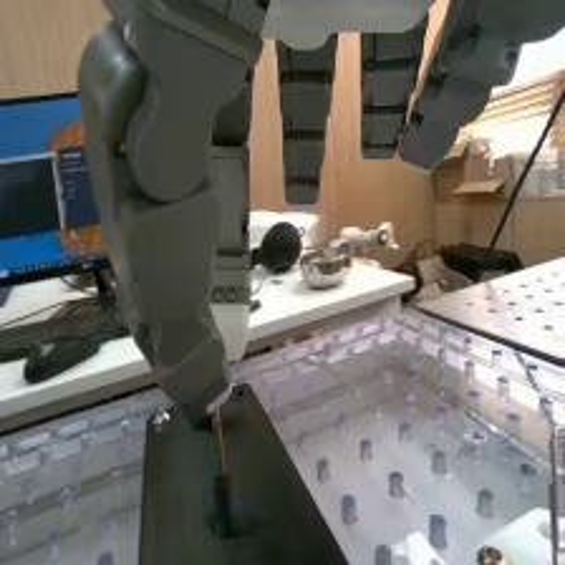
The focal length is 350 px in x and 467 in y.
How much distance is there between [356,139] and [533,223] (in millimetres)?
1370

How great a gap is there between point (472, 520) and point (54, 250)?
93.8 cm

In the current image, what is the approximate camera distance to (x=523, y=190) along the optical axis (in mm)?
2487

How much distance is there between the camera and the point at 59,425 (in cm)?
24.6

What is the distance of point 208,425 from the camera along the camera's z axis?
0.198m

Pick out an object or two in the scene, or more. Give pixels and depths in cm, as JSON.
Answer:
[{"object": "flat black rectangular plate", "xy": [182, 498], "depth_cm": 15.1}]

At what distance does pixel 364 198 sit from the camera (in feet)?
9.697

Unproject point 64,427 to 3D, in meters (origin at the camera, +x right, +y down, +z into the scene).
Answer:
(-0.157, 0.078, 0.242)

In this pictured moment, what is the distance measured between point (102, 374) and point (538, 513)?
540mm

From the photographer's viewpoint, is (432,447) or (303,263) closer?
(432,447)

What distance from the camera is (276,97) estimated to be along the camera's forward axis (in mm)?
2519

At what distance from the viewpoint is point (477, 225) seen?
9.180 ft

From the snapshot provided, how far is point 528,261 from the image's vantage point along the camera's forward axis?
2461mm

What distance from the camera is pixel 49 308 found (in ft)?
3.075

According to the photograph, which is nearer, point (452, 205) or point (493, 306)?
point (493, 306)

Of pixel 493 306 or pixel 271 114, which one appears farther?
pixel 271 114

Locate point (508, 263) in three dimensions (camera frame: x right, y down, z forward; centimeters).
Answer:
(127.6, -7.6, 197.2)

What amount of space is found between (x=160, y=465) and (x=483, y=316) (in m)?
0.274
